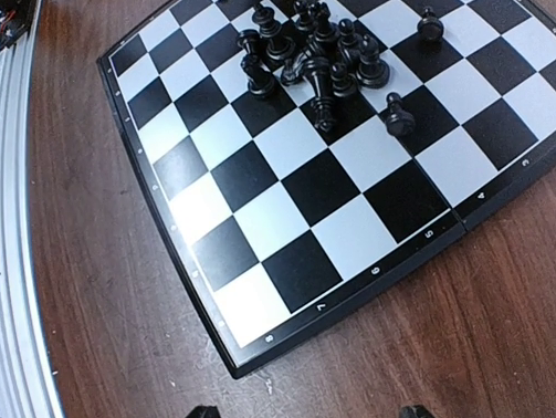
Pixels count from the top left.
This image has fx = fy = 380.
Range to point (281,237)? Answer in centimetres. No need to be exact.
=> 19 centimetres.
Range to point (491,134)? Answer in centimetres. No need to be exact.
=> 17 centimetres.
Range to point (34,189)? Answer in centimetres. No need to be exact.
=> 30 centimetres.
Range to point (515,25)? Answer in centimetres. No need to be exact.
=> 18 centimetres.
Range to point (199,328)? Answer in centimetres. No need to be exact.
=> 21 centimetres.
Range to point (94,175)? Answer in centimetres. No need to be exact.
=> 27 centimetres.
